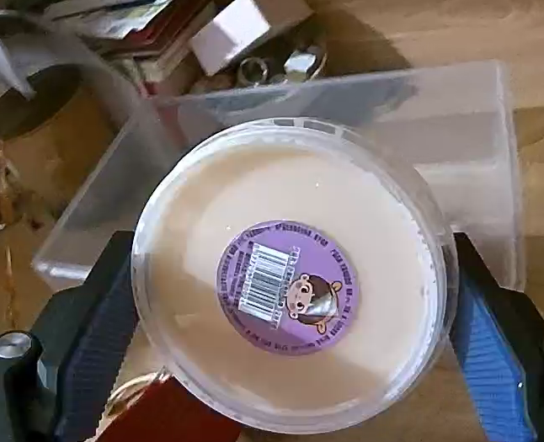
### How much more depth does the spot at pixel (509, 8) have than the spot at pixel (460, 429)? No need to be exact. Say it as you would aloud.
four inches

